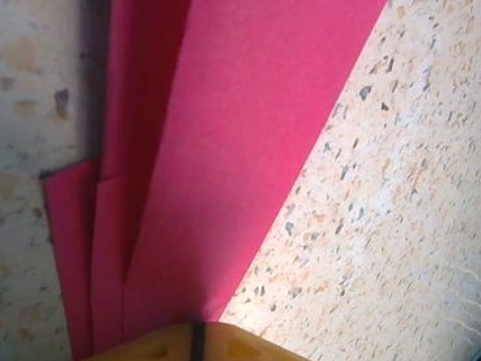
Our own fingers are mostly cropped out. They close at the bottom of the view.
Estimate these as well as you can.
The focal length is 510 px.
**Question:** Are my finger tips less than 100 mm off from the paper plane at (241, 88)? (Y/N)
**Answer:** Y.

